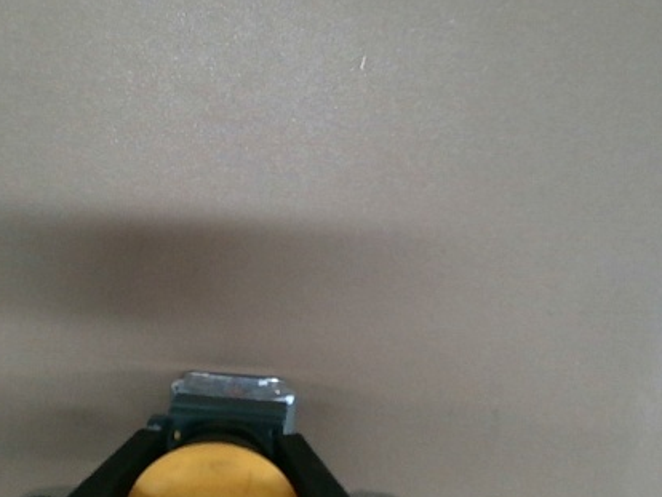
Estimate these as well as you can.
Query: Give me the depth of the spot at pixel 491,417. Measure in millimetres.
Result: 217mm.
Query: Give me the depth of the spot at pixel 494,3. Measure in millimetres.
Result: 199mm.
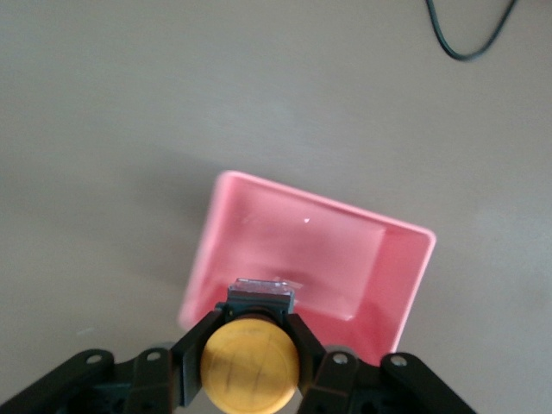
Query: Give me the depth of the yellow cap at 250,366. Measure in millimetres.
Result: 128mm.
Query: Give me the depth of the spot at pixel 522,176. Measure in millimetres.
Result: 281mm.
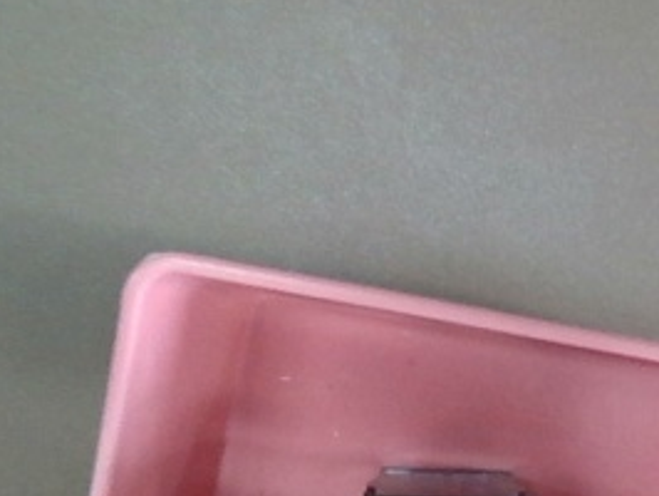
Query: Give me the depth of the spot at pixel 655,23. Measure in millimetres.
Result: 231mm.
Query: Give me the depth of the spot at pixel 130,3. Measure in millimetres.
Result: 245mm.
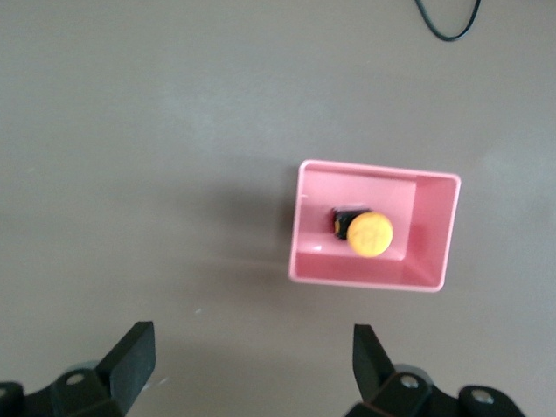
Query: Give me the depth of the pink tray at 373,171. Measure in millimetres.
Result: 322mm.
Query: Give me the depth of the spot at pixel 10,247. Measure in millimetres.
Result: 359mm.
